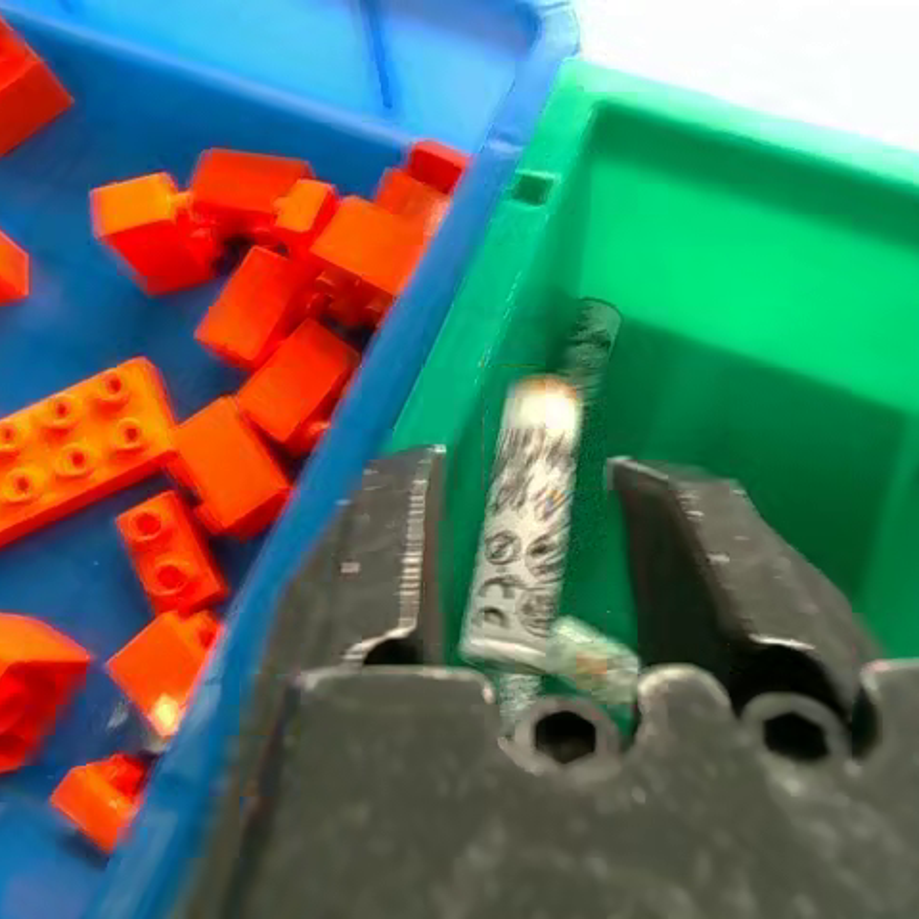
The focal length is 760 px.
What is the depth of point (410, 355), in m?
0.15
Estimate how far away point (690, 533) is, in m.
0.08
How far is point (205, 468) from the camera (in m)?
0.20
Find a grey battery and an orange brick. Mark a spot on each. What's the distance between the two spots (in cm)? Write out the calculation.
Grey battery: at (525, 537), depth: about 15.9 cm
Orange brick: at (6, 479), depth: about 20.4 cm
Offset across the image: about 13.9 cm
Depth offset = 20.4 - 15.9 = 4.5 cm
Total distance = sqrt(offset across the image^2 + depth offset^2) = sqrt(13.9^2 + 4.5^2) = 14.6 cm
